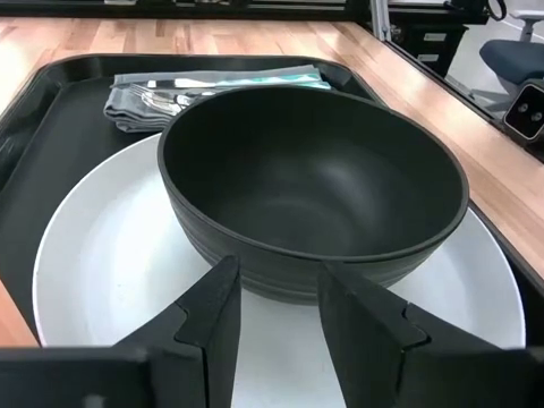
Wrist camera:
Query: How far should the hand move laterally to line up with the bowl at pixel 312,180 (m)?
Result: 0.032 m to the right
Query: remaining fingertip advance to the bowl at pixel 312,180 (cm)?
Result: 13.7 cm
